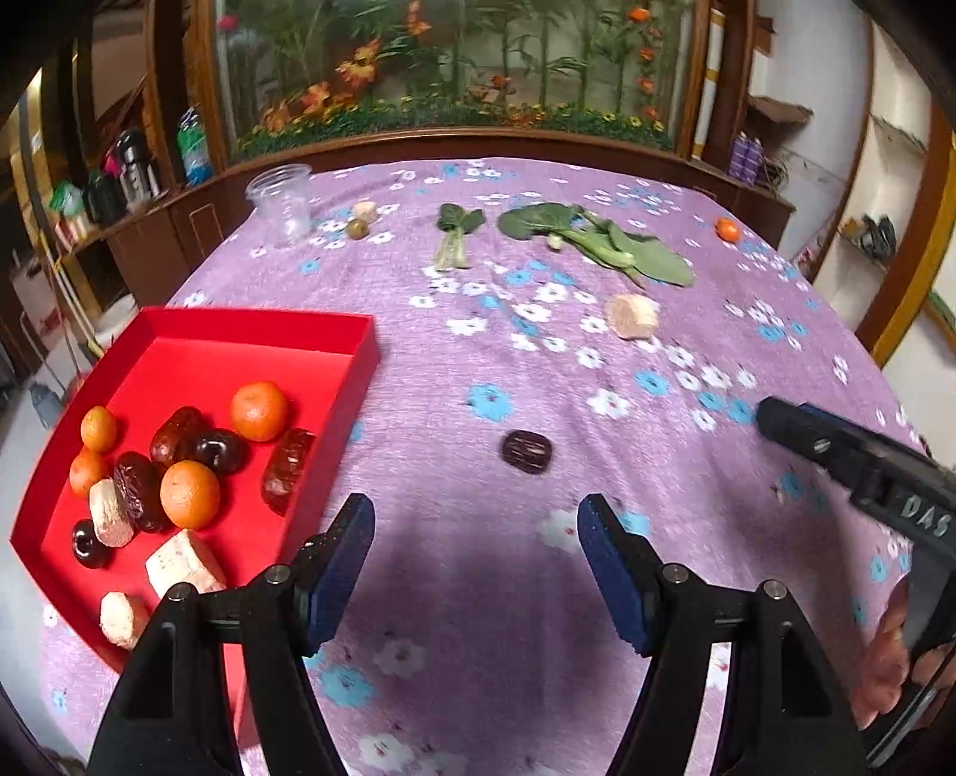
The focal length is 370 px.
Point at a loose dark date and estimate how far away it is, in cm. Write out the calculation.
Position in the image: (526, 452)
Edge pixels: (501, 443), (551, 459)
Apparent span = sqrt((551 - 501)**2 + (459 - 443)**2) = 52 px
Actual span ~ 2.6 cm
Depth = focal length * actual span / apparent span = 370 * 2.6 / 52 = 18.5 cm
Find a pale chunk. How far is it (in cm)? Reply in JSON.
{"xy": [632, 315], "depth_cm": 23.5}
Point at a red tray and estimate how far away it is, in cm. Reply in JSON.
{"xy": [198, 335], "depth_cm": 22.9}
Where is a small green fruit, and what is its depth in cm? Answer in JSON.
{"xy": [357, 227], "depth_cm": 34.5}
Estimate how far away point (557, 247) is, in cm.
32.9
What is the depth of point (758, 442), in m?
0.195
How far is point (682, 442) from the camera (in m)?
0.195
